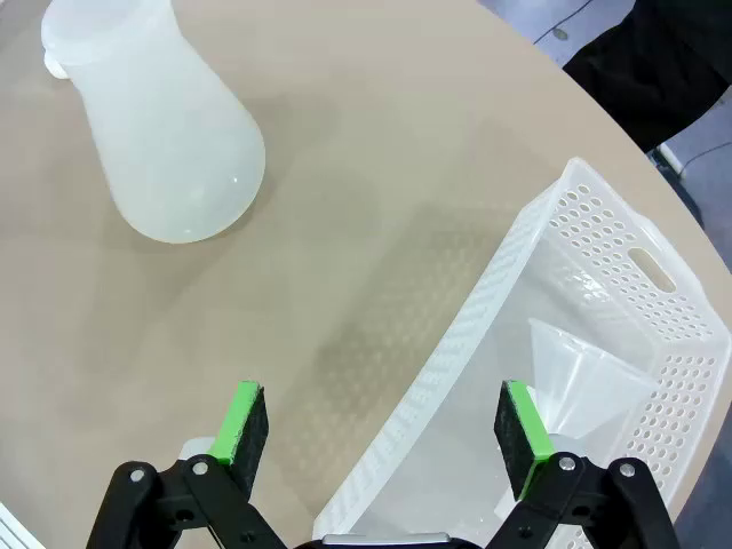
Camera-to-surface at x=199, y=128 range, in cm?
16.9 centimetres from the camera.
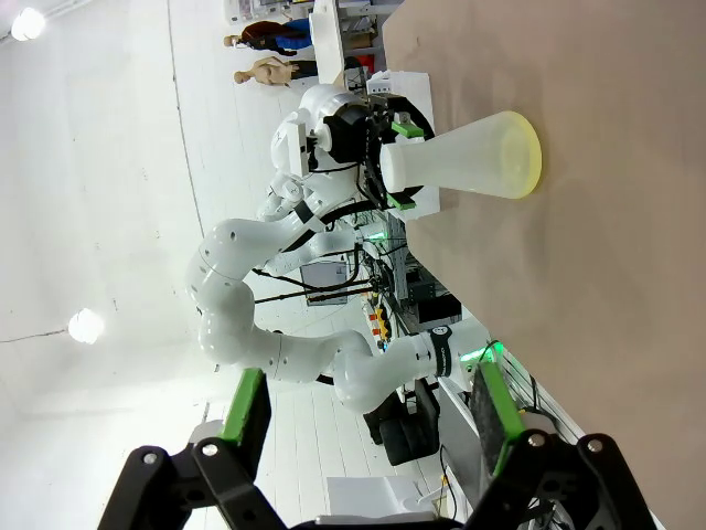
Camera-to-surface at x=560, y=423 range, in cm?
65.7 centimetres from the camera.
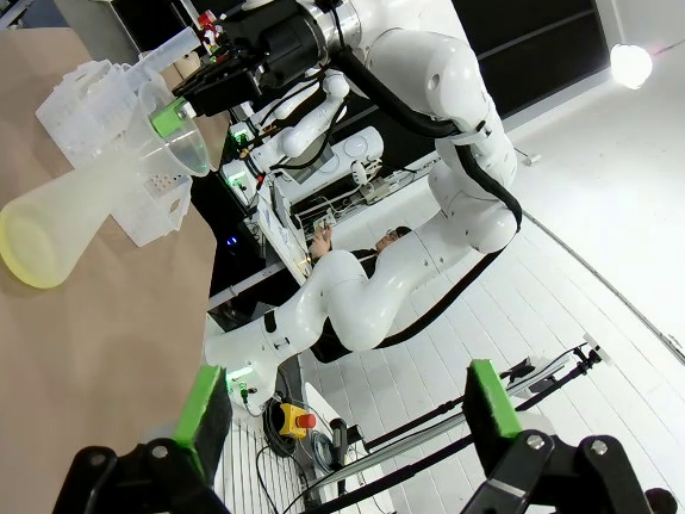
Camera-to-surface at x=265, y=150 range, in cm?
189.9 centimetres from the camera.
